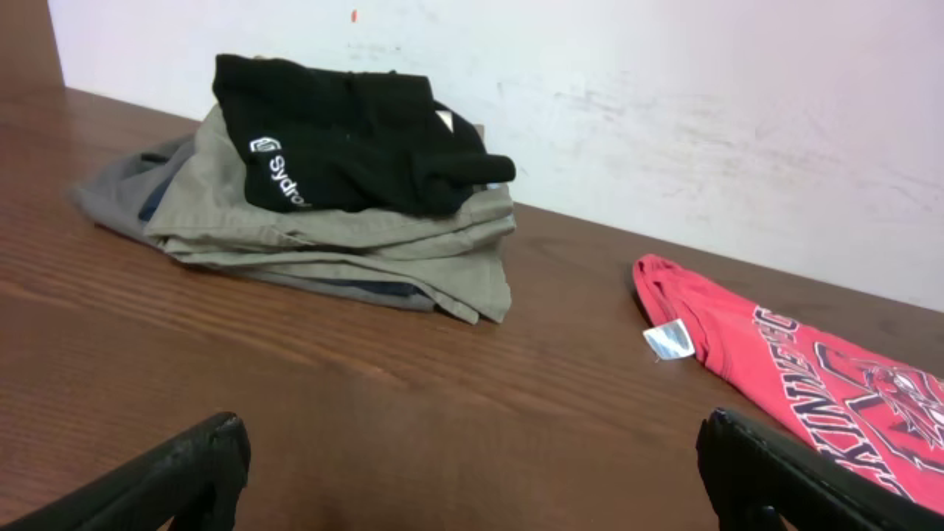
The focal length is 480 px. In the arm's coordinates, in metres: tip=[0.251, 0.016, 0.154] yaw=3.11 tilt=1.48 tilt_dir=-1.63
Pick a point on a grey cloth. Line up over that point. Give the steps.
Grey cloth: pixel (112, 198)
Going straight down, the gripper lands: below the image
Gap right in the image ≈ -0.256 m
Gap up in the image ≈ 0.278 m
Image right, in the arm's axes = (cos(yaw), sin(yaw)) = (cos(3.11), sin(3.11)) = (-1.000, 0.032)
Image up, in the arm's axes = (-sin(yaw), cos(yaw)) = (-0.032, -1.000)
Move = gap right * image right + gap up * image up = -0.256 * (-1.000, 0.032) + 0.278 * (-0.032, -1.000) = (0.247, -0.286) m
Target = tip + move = (0.251, 0.016) + (0.247, -0.286) = (0.498, -0.270) m
Distance to move = sqrt(0.247^2 + (-0.286)^2) = 0.378 m
Lined up before the move (within 0.02 m)? 0.378 >= 0.02, so no
